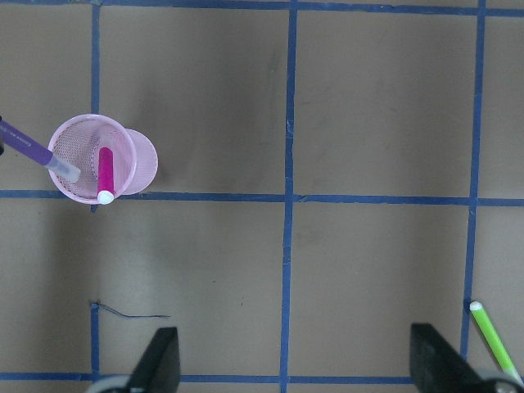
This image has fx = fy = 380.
the purple pen forward distance from tips along the tool axis (centimetres) = 16.6
left/right shift for the purple pen (centimetres; count right as positive) = -21.9
